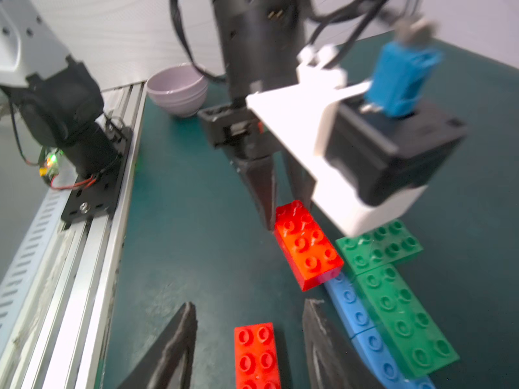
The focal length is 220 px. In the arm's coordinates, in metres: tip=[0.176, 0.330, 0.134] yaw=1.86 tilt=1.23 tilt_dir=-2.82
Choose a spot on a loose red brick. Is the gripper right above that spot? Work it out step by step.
Loose red brick: pixel (255, 354)
Spot straight below the gripper: (252, 360)
Error right in the picture ≈ 0.002 m
Error up in the picture ≈ 0.005 m
Picture right, in the arm's axes = (cos(yaw), sin(yaw)) = (cos(1.86), sin(1.86)) = (-0.285, 0.958)
Picture up, in the arm's axes = (-sin(yaw), cos(yaw)) = (-0.958, -0.285)
Move = error right × picture right + error up × picture up = 0.002 × (-0.285, 0.958) + 0.005 × (-0.958, -0.285) = (-0.005, 0.000) m
New position = tip + move = (0.176, 0.330) + (-0.005, 0.000) = (0.171, 0.330) m
Length of the move = √((-0.005)² + 0.000²) = 0.005 m
Lined up (within 0.02 m)? 0.005 < 0.02, so yes
